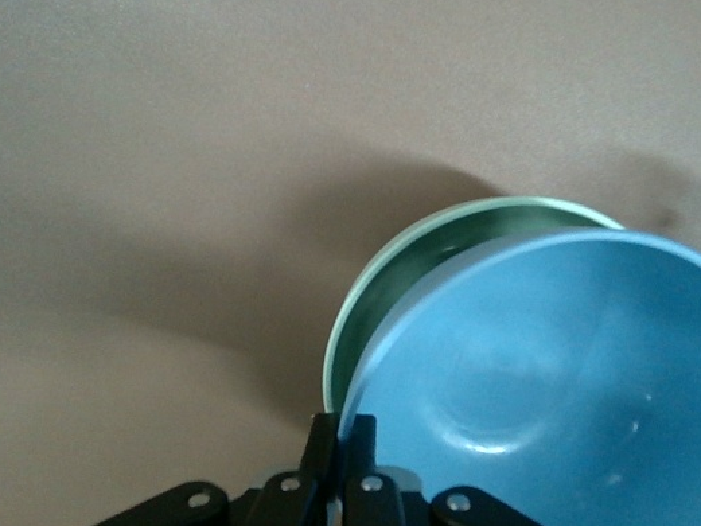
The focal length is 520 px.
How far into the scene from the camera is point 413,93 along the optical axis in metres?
0.207

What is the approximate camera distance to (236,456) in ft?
0.827

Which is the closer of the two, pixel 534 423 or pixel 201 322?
pixel 534 423

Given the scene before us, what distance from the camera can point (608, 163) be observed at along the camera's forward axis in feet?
0.722

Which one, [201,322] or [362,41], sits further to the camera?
[201,322]

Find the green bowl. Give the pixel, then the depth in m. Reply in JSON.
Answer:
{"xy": [407, 268], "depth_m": 0.196}

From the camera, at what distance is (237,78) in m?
0.203

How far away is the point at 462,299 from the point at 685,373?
7.3cm

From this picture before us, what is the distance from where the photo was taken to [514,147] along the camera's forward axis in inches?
8.50

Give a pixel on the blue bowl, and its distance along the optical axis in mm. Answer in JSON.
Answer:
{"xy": [575, 396], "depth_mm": 183}

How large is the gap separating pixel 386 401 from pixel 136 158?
135 mm

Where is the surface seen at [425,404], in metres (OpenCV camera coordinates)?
(0.027, 0.050, 0.185)

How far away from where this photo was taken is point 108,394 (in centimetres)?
23.9

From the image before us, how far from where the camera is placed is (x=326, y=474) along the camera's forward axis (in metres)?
0.129

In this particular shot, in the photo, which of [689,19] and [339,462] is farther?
[689,19]

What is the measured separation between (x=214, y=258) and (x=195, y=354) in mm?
46

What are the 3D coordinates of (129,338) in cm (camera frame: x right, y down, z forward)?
(-9.6, 3.3, 23.1)

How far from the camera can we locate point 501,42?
0.203m

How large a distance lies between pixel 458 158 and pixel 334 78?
0.060 metres
